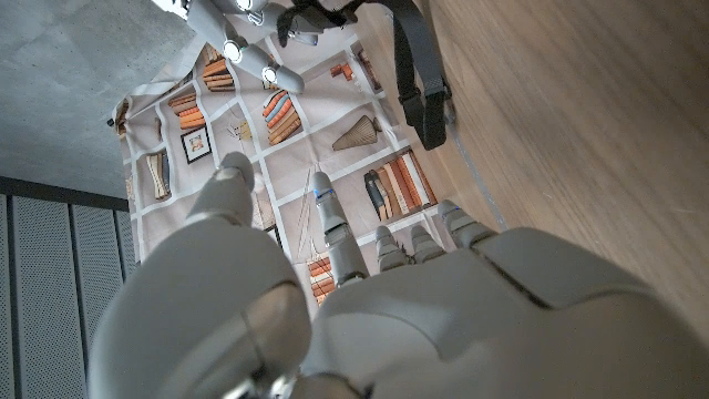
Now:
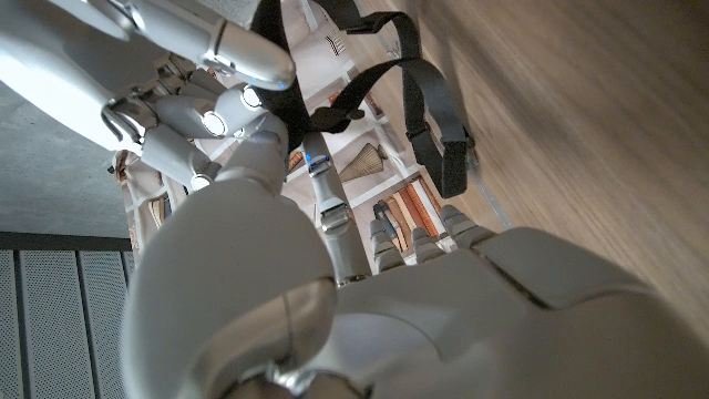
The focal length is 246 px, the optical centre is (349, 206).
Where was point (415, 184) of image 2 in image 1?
[405, 157]
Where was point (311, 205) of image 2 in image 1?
[306, 170]
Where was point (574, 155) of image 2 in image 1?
[519, 85]
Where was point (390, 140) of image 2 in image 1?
[386, 113]
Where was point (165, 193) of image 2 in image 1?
[164, 149]
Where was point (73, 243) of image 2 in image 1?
[66, 196]
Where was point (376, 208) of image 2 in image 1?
[366, 177]
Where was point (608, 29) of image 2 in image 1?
out of view
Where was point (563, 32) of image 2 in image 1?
out of view
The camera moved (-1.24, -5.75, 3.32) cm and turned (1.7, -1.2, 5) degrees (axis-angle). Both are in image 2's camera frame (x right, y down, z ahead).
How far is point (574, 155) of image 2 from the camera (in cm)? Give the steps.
In image 1: (519, 85)
Lens distortion: small, but non-square pixels can throw off triangulation
Depth ≈ 14.3 cm
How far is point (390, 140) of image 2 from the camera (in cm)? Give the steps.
In image 1: (386, 113)
Lens distortion: small, but non-square pixels can throw off triangulation
Depth ≈ 60.9 cm
